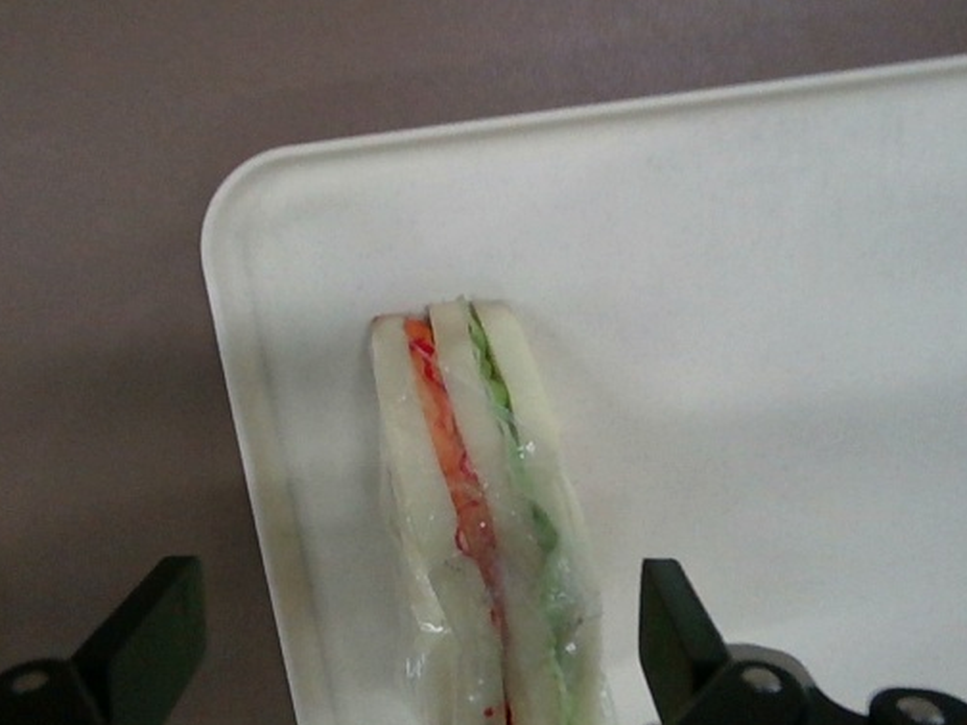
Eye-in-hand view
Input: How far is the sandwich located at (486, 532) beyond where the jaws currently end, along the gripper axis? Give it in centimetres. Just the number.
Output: 3
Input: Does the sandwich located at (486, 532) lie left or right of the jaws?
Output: right
